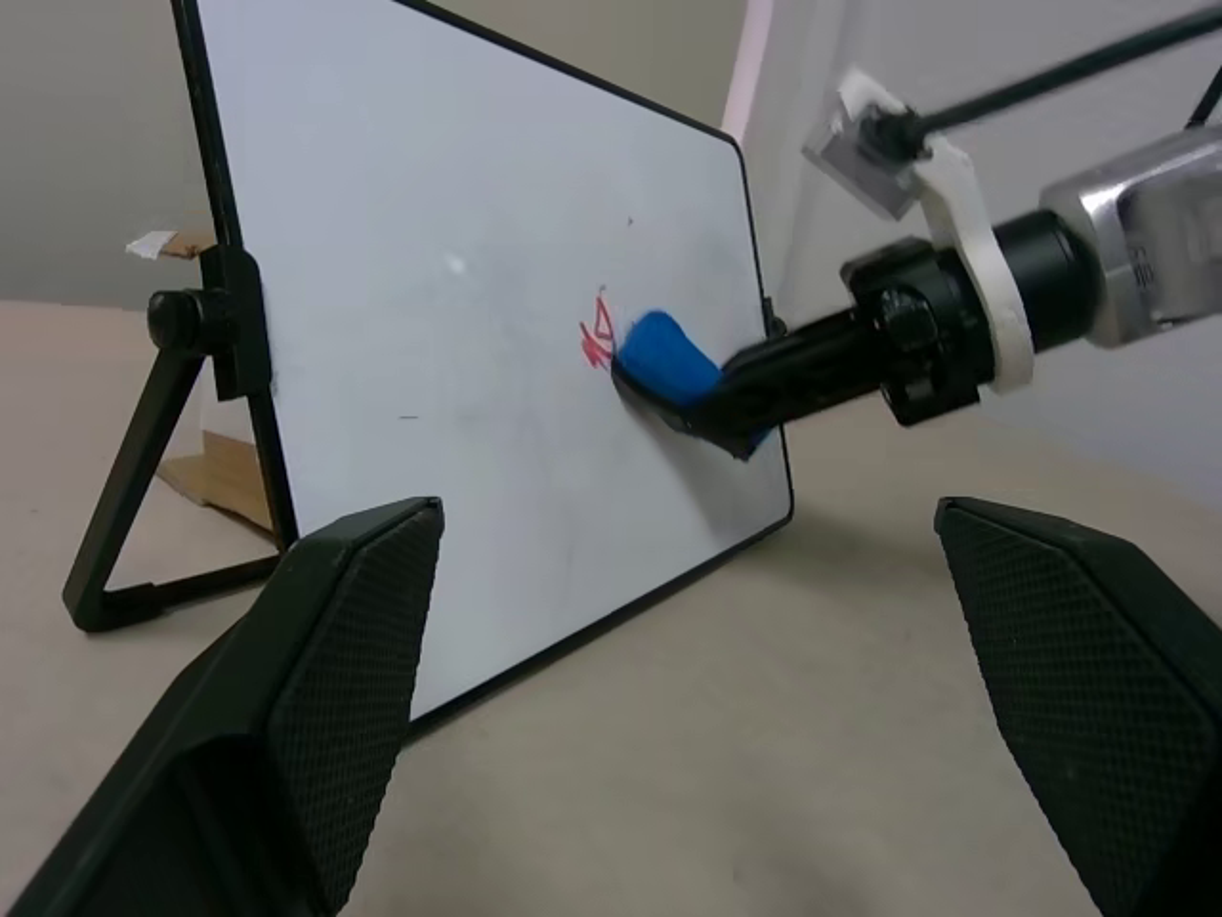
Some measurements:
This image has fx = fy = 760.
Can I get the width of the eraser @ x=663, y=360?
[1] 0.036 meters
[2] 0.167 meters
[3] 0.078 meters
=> 1
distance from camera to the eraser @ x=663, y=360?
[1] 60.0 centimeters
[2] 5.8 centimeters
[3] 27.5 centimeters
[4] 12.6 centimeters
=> 3
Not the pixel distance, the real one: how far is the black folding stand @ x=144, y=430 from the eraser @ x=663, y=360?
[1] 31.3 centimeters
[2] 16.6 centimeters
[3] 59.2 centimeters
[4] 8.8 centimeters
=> 2
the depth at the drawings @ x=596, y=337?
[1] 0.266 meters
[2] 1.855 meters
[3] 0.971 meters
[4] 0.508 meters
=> 1
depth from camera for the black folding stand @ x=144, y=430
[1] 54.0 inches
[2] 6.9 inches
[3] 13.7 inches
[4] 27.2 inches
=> 2
